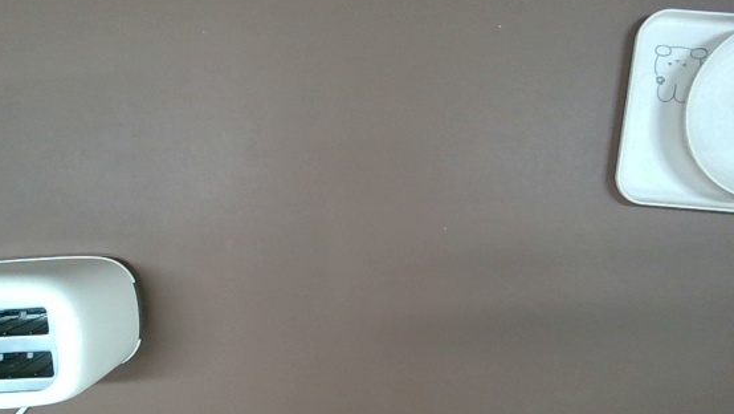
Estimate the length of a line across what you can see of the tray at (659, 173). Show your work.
Actual size ≈ 22.8 cm
Opposite edges: (675, 9), (675, 207)
Size in the image = 207 - 9 = 198 px
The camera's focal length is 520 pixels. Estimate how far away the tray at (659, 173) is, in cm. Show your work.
Depth = focal length · actual size / size in the image = 520 · 22.8 / 198 = 59.9 cm
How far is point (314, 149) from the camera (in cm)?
61.7
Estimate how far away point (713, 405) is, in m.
0.637
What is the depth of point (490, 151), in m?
0.614
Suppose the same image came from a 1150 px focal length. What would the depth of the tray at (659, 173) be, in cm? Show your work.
Depth = focal length · actual size / size in the image = 1150 · 22.8 / 198 = 132.4 cm
